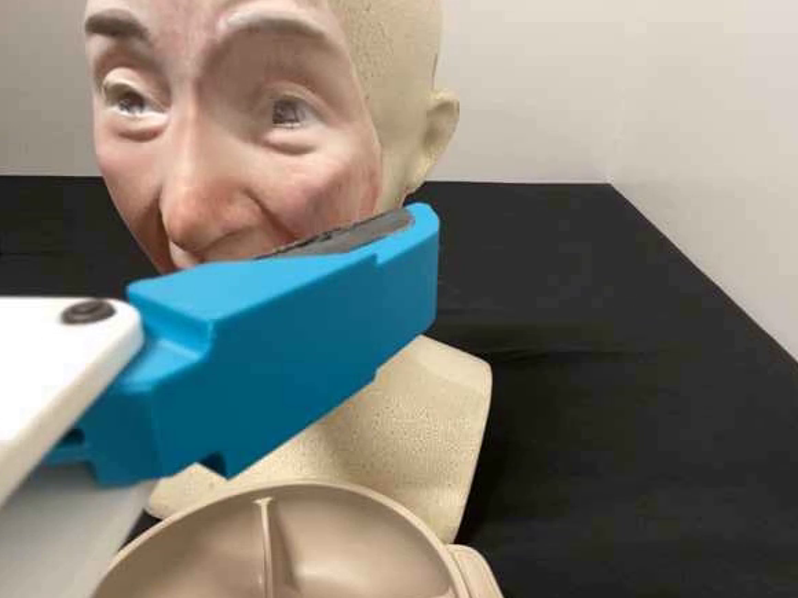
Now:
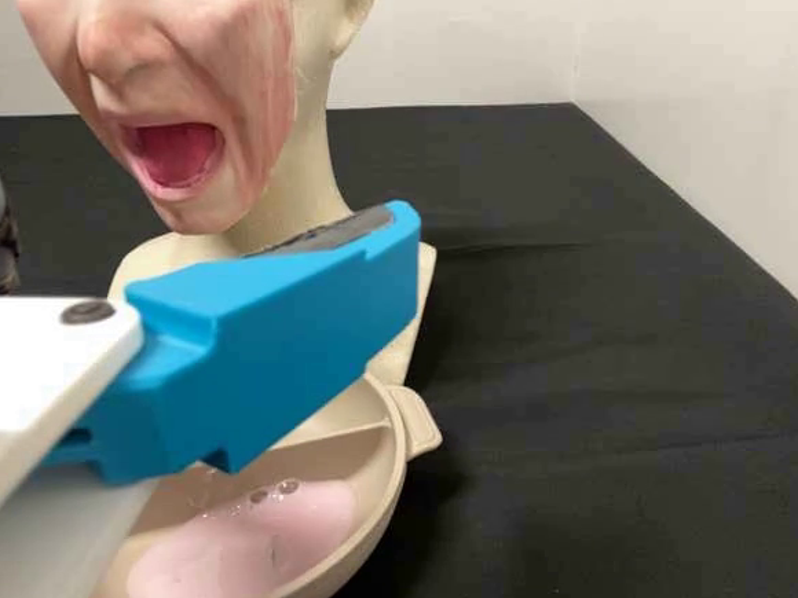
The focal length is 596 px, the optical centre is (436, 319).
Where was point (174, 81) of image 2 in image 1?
[258, 244]
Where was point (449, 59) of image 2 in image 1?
[485, 138]
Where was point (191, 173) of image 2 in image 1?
hidden
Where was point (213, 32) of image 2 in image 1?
[305, 199]
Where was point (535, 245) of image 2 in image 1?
[584, 350]
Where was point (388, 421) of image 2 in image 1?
[453, 596]
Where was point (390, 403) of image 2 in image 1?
[454, 572]
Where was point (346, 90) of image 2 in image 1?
hidden
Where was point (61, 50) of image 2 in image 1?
[140, 206]
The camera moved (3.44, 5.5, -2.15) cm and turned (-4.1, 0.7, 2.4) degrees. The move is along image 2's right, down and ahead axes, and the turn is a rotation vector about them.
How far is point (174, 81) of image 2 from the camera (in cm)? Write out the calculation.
Same point in image 1: (258, 244)
Lens distortion: small
Corrected for the turn = (258, 244) rotated by (4.1, -0.7, -2.4) degrees = (244, 208)
Shift in y = 208 - 81 = 127 px
Pixels from centre = 208 - 319 = -111 px
Depth = (focal length * move down - pixels from centre * move ahead) / shift = (596 * 5.5 - (-111) * (-2.15)) / 127 = (3278 - 238.65) / 127 = 3039.35 / 127 = 23.9 cm
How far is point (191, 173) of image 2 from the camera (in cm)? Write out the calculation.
Same point in image 1: hidden, so can't triangulate
Depth ~ 28.7 cm
